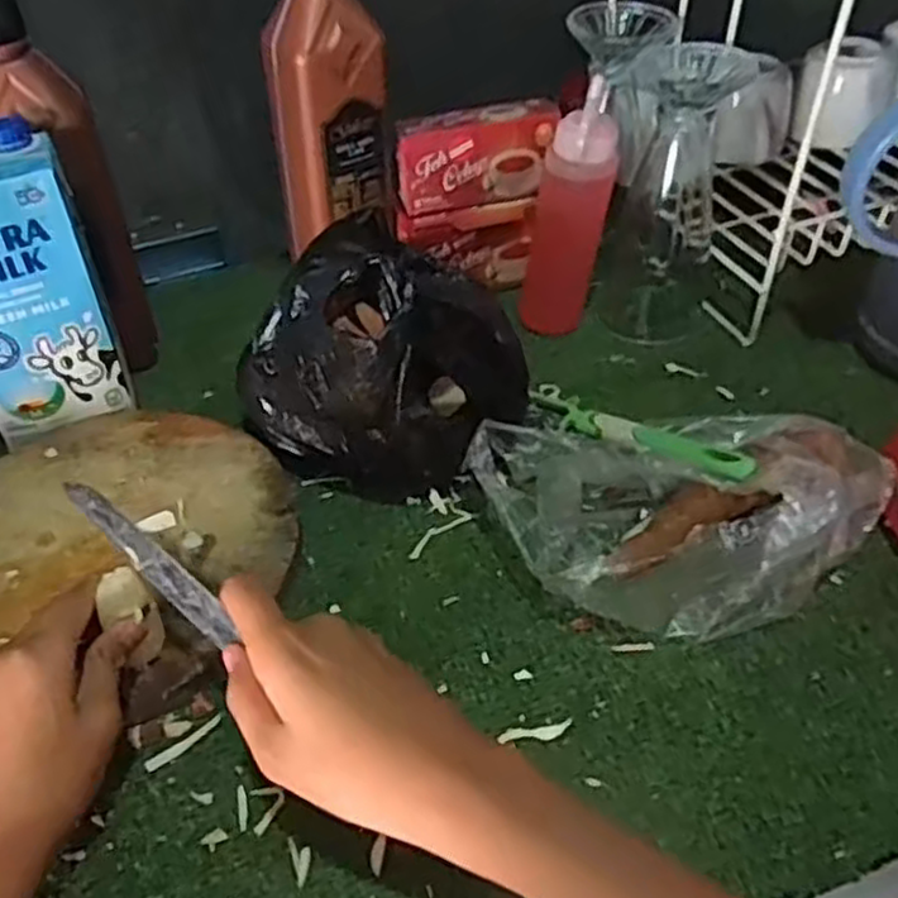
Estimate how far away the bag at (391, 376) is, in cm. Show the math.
Edge pixels: (286, 278), (521, 421)
Real size ≈ 16.8 cm
Size in pixels = √((521 − 286)² + (421 − 278)²) = 275 px
Focal length ≈ 890 px
Depth = focal length × real size / size in pixels = 890 × 16.8 / 275 = 54.4 cm
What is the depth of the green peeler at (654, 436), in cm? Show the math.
Edge pixels: (531, 401), (754, 473)
Real size ≈ 15.0 cm
Size in pixels = √((754 − 531)² + (473 − 401)²) = 234 px
Depth = focal length × real size / size in pixels = 890 × 15.0 / 234 = 57.1 cm
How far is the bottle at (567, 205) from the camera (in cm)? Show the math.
Edge pixels: (600, 74), (546, 335)
Real size ≈ 19.4 cm
Size in pixels = √((600 − 546)² + (335 − 74)²) = 267 px
Depth = focal length × real size / size in pixels = 890 × 19.4 / 267 = 64.7 cm
